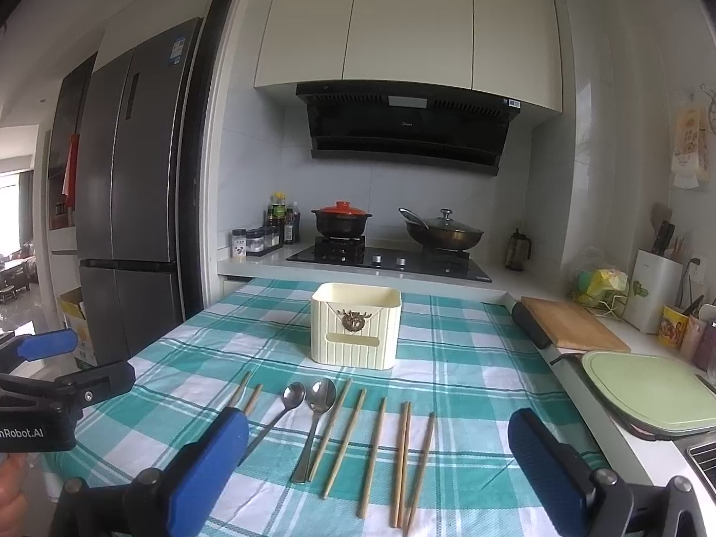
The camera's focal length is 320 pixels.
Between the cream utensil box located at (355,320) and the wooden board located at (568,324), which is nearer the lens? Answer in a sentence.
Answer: Depth-wise, of the wooden board located at (568,324) and the cream utensil box located at (355,320), the nearer is the cream utensil box.
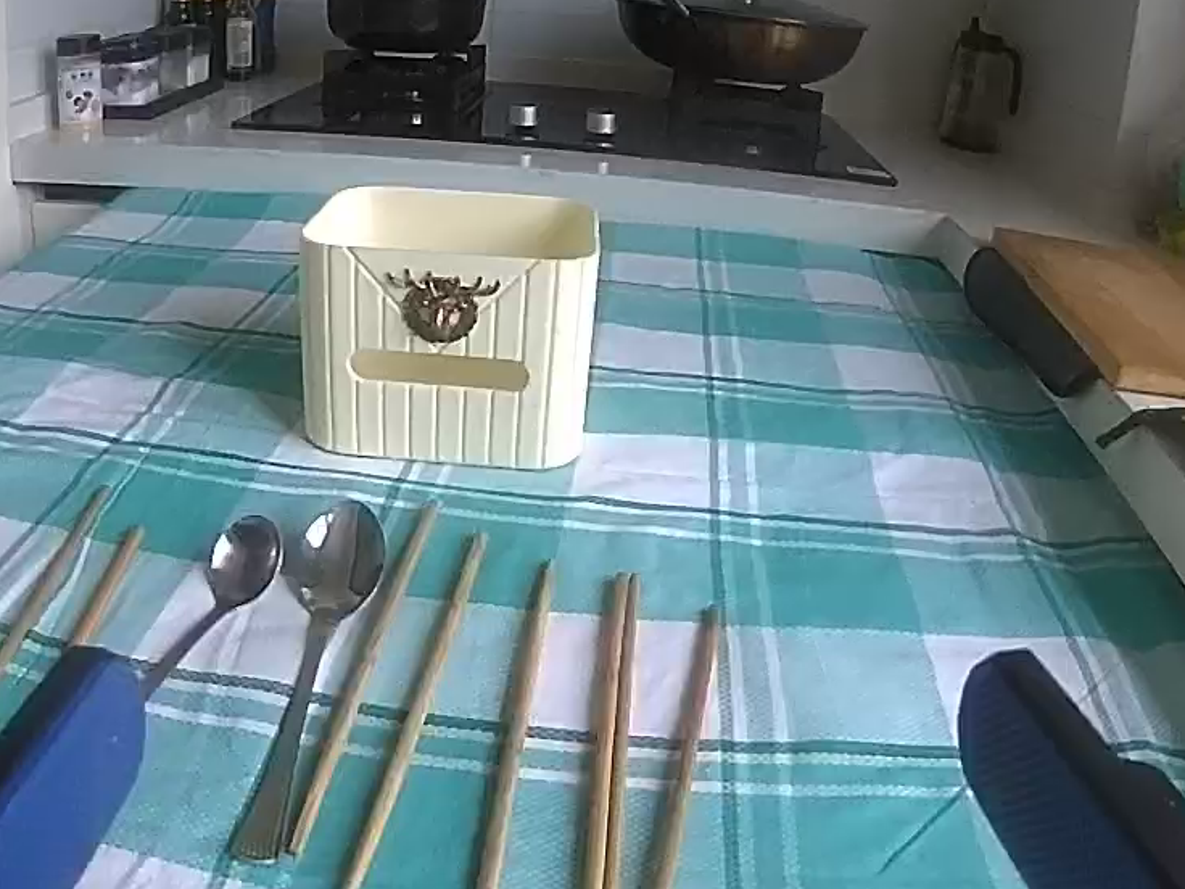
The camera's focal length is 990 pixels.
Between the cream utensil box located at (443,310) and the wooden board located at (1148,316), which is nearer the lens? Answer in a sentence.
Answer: Depth-wise, of the wooden board located at (1148,316) and the cream utensil box located at (443,310), the nearer is the cream utensil box.
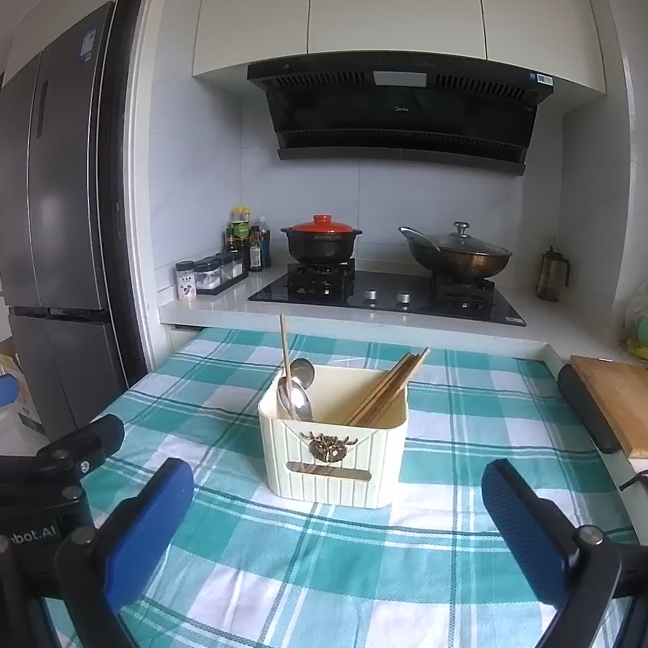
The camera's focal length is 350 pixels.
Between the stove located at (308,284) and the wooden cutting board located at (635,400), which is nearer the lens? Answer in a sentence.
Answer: Depth-wise, of the wooden cutting board located at (635,400) and the stove located at (308,284), the nearer is the wooden cutting board.
